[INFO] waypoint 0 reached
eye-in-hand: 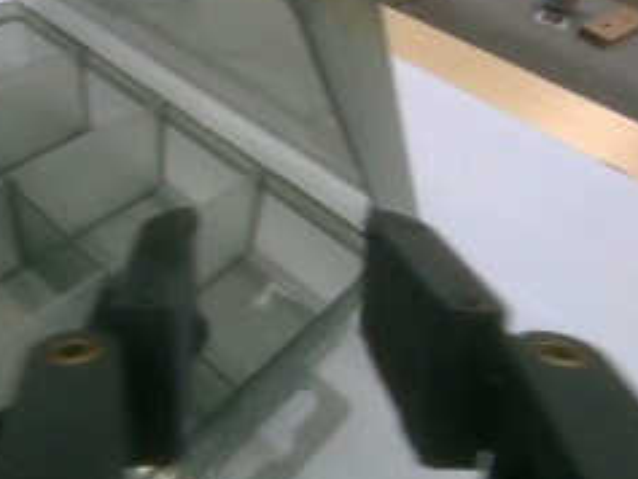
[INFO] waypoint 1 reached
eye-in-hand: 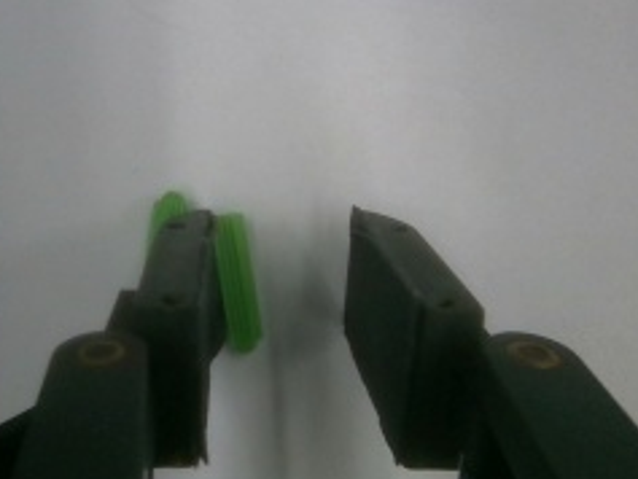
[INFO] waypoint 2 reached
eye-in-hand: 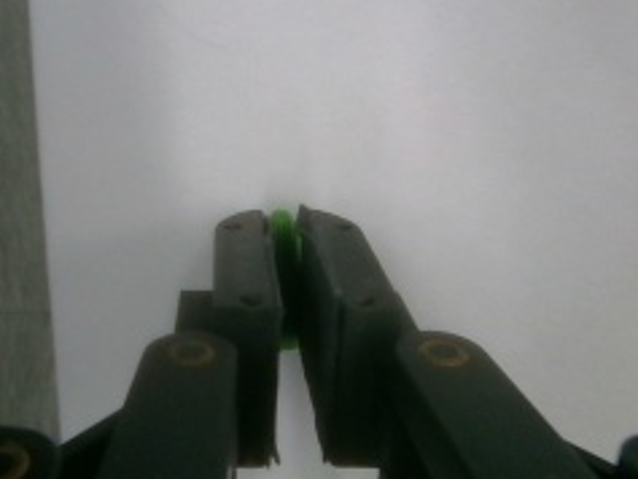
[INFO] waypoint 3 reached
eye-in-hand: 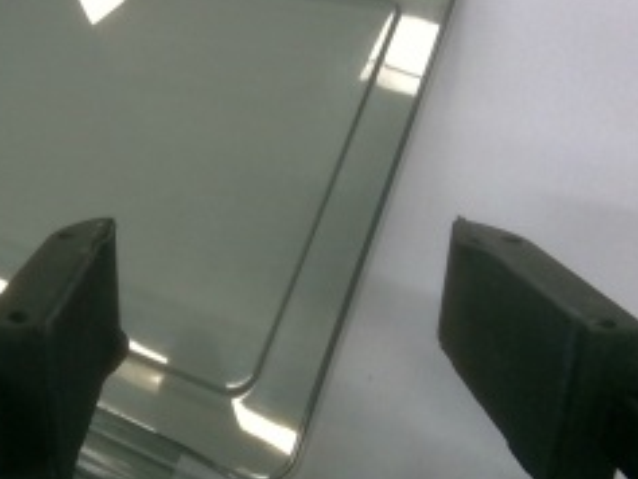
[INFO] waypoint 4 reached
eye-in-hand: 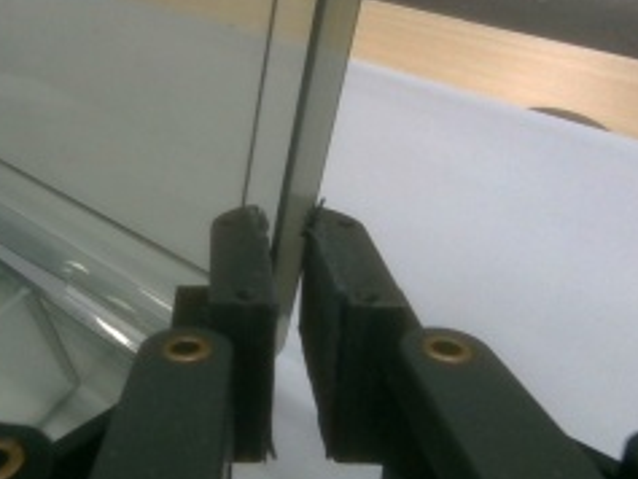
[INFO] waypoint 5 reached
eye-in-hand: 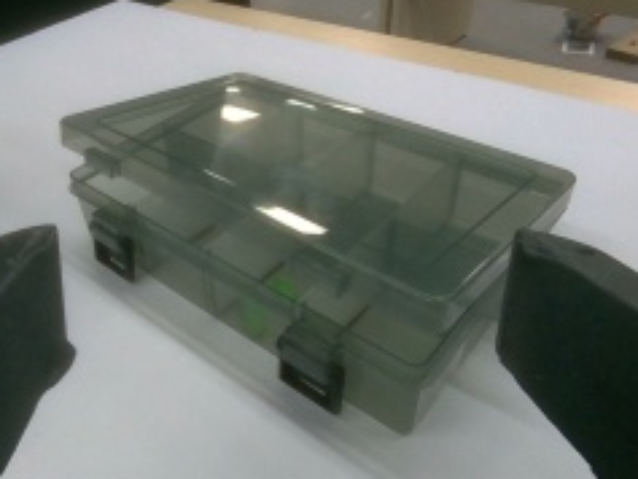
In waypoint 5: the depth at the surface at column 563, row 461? 21.8cm
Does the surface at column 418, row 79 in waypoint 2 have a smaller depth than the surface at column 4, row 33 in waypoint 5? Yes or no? yes
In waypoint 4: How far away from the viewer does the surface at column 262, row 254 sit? 8.8cm
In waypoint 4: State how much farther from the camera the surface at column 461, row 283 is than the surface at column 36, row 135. 4.6cm
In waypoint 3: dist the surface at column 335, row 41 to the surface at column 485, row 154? 4.7cm
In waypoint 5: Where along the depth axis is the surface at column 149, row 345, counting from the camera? 24.7cm
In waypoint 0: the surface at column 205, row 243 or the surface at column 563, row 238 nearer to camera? the surface at column 205, row 243
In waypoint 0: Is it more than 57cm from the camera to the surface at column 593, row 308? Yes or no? no
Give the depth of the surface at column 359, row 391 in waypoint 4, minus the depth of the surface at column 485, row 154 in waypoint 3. -6.0cm
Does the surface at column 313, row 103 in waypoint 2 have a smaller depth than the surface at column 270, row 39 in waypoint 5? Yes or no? yes
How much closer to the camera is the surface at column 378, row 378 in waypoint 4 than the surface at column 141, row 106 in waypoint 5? 22.1cm
